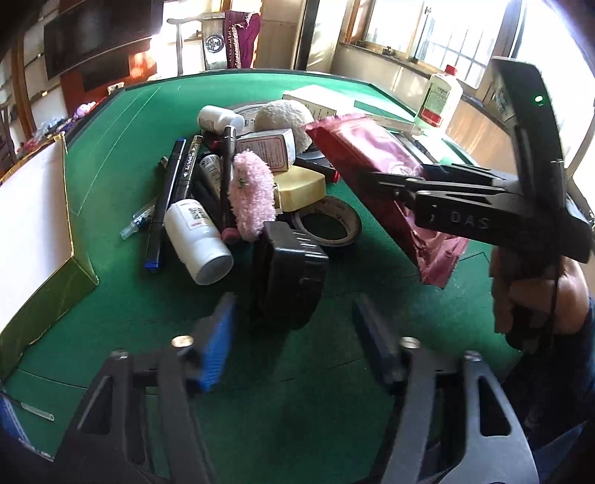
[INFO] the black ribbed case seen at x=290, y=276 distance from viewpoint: 11.6 centimeters
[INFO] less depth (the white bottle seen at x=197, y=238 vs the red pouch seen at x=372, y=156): The white bottle
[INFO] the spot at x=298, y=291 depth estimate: 11.9 centimeters
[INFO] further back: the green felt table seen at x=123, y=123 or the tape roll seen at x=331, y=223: The green felt table
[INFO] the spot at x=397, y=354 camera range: 7.3 centimeters
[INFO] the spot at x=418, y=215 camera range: 12.0 centimeters
